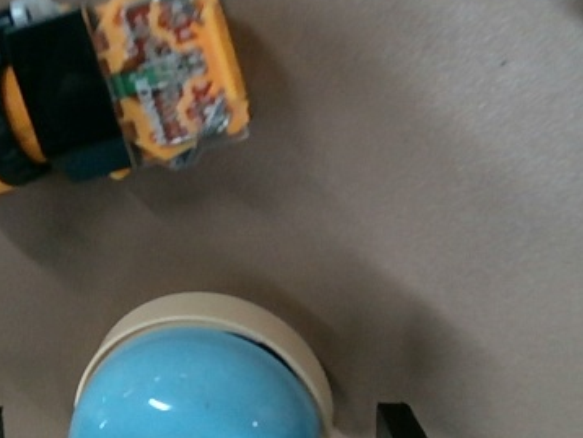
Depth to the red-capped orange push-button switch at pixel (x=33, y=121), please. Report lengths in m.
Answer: 0.115 meters
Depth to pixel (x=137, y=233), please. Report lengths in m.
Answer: 0.153 meters
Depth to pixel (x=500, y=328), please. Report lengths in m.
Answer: 0.154 meters
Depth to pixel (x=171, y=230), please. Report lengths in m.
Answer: 0.152 meters
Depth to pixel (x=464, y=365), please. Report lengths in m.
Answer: 0.158 meters
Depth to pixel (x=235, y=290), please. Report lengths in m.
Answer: 0.156 meters
